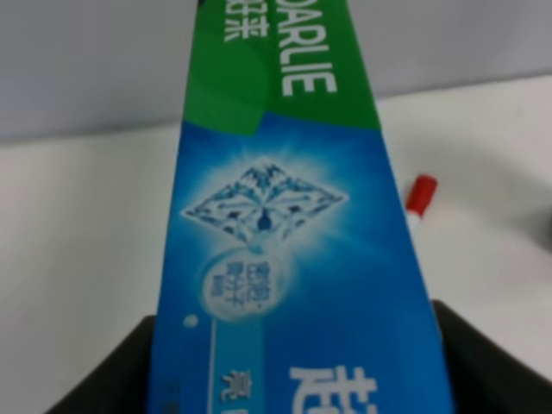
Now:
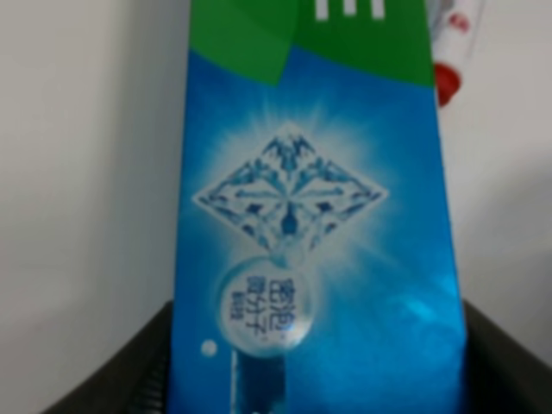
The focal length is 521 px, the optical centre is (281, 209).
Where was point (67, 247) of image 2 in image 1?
out of view
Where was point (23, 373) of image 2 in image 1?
out of view
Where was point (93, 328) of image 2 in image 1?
out of view
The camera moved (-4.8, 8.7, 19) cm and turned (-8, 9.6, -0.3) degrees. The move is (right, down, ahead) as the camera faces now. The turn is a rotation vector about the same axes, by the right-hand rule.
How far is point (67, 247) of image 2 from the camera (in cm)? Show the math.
Match in image 1: out of view, so can't triangulate
Depth by eye ≈ 13.1 cm
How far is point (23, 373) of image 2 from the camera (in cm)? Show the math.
Match in image 1: out of view, so can't triangulate
Depth by eye ≈ 11.8 cm
